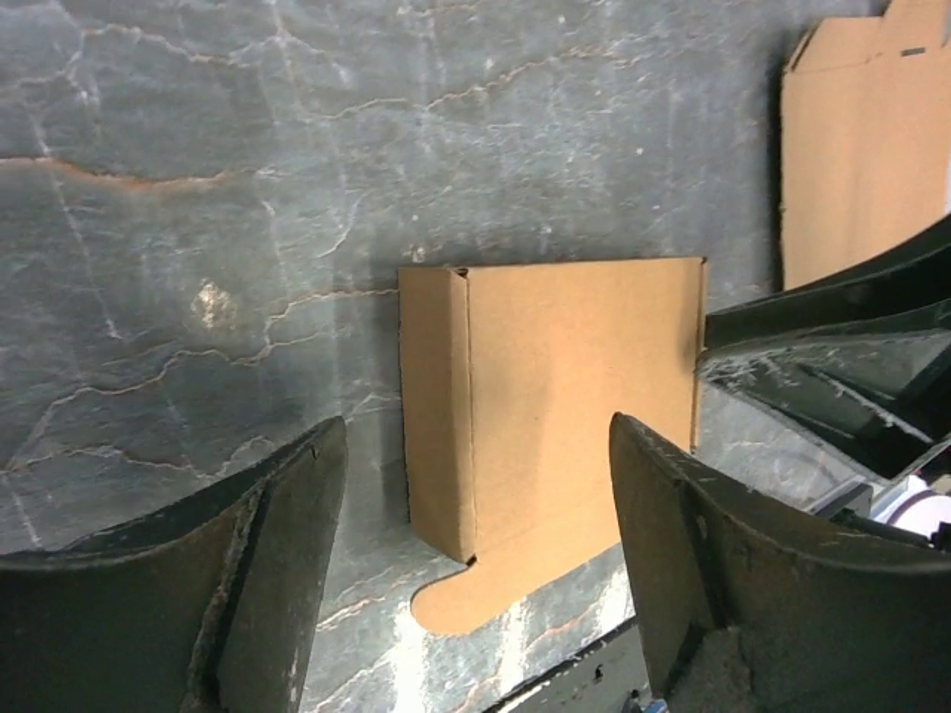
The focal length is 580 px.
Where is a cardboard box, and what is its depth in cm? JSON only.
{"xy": [523, 357], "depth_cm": 16.9}
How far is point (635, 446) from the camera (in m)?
0.125
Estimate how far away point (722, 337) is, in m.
0.240
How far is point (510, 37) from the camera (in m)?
0.182
